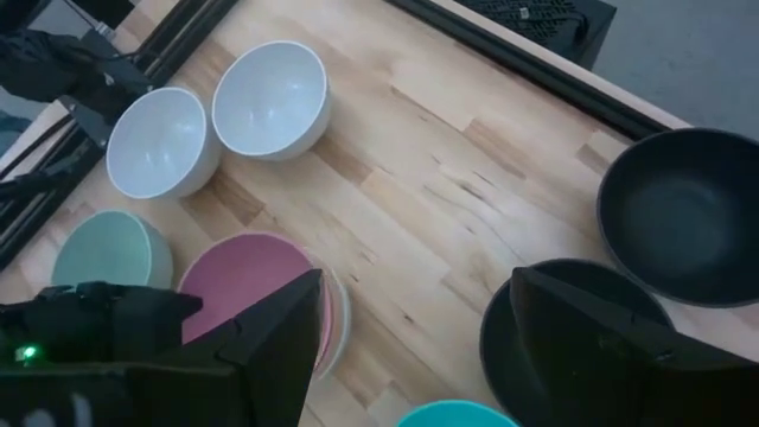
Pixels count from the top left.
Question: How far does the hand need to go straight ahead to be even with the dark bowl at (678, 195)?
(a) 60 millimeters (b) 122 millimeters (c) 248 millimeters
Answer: (c) 248 millimeters

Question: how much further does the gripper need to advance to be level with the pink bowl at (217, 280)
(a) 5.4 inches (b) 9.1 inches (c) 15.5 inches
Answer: (b) 9.1 inches

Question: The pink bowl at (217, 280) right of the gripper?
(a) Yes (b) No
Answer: (b) No

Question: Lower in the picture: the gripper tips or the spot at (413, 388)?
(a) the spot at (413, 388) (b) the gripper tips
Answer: (a) the spot at (413, 388)

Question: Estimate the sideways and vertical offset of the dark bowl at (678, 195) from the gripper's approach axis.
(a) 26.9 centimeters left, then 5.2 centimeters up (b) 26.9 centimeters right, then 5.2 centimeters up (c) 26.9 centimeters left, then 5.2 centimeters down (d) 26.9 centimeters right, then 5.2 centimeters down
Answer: (d) 26.9 centimeters right, then 5.2 centimeters down

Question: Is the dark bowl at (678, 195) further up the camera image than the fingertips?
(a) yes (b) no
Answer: (a) yes

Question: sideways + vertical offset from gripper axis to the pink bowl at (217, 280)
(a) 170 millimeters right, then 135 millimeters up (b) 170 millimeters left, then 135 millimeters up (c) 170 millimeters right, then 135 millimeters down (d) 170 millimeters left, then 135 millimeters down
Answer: (d) 170 millimeters left, then 135 millimeters down

